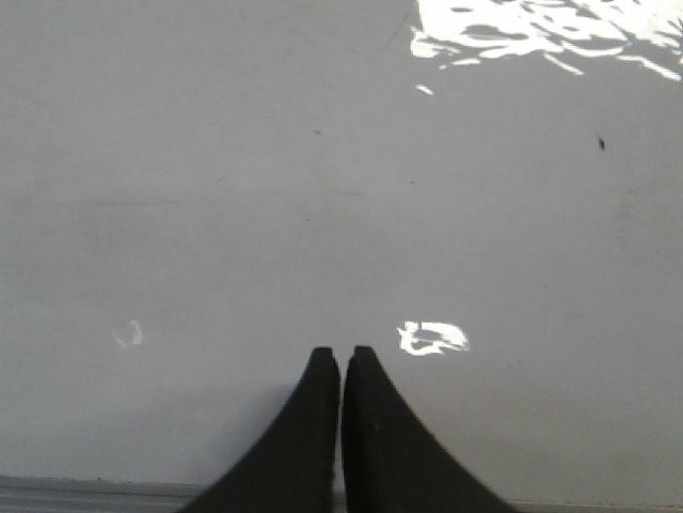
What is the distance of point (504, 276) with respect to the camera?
145 millimetres

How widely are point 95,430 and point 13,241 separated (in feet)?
0.190

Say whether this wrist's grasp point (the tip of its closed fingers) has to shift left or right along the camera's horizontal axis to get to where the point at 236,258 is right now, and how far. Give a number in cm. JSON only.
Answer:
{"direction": "left", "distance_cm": 2.9}

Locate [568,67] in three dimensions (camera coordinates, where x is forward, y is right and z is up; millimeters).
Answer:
(152, 65, 48)

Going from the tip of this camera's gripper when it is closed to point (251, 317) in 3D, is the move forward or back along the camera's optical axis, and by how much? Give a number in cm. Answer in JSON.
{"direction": "forward", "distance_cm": 3.0}

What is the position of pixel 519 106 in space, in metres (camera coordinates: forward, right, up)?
(0.151, 0.051, 0.037)

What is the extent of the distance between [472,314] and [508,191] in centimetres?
3.6

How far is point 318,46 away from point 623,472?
0.467 ft

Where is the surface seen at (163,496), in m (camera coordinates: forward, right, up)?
(0.141, -0.047, -0.069)

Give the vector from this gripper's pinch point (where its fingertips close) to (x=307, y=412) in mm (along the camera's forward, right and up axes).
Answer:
(-32, -5, 5)

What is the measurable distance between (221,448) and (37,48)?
126 millimetres

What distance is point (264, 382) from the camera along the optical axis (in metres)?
0.144

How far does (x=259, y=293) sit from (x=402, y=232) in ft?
0.143

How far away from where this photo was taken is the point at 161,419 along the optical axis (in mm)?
146

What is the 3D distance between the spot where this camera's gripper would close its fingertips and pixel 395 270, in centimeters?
4.1

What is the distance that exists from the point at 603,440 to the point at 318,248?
91mm

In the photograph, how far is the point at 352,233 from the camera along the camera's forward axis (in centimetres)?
14.8

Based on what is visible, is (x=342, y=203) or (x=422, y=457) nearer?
(x=422, y=457)

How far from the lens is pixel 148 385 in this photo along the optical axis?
148 mm

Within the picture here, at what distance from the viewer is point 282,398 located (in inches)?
5.67

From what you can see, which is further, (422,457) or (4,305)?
(4,305)

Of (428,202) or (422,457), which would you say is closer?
(422,457)

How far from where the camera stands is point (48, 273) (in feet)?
0.489

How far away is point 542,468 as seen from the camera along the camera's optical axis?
140 mm

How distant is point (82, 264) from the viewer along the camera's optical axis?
0.149 m
